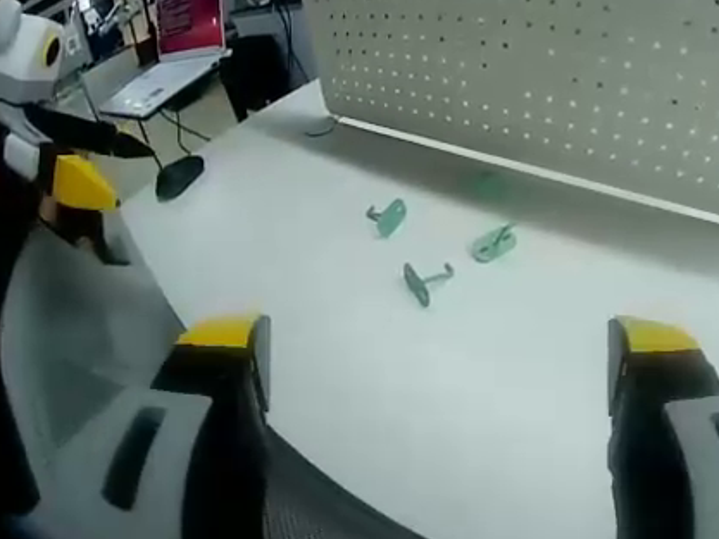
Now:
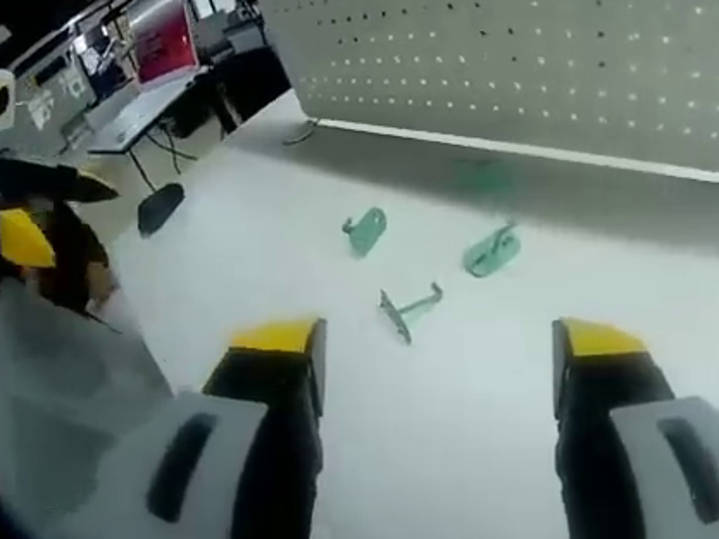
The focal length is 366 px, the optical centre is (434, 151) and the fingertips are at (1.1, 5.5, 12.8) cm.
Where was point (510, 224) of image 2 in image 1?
[510, 224]
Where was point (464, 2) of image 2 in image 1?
[492, 41]
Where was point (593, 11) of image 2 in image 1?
[595, 65]
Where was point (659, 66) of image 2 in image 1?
[641, 115]
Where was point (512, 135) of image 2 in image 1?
[514, 154]
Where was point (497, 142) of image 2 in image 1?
[499, 157]
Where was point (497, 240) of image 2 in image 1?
[499, 235]
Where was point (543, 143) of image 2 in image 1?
[538, 164]
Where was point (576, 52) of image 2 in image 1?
[577, 95]
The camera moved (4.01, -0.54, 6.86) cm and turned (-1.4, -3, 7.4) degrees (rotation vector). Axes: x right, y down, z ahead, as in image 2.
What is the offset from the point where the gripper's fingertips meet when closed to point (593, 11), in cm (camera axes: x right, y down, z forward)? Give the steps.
Match in image 1: (595, 65)
Lens distortion: too large to triangulate
Depth ~ 24.0 cm
Right of the camera ~ 11.9 cm
Down from the camera ~ -10.5 cm
Offset = (right, down, depth) - fingertips = (11.9, -10.5, 24.0) - (1.1, 5.5, 12.8) = (10.8, -16.0, 11.2) cm
Would closing now pinch that exact spot? no
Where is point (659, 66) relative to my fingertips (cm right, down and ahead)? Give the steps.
Match in image 1: (641, 115)
Lens distortion: too large to triangulate
Depth ~ 23.6 cm
Right of the camera ~ 17.2 cm
Down from the camera ~ -6.5 cm
Offset = (right, down, depth) - fingertips = (17.2, -6.5, 23.6) - (1.1, 5.5, 12.8) = (16.1, -12.0, 10.8) cm
Would closing now pinch that exact spot? no
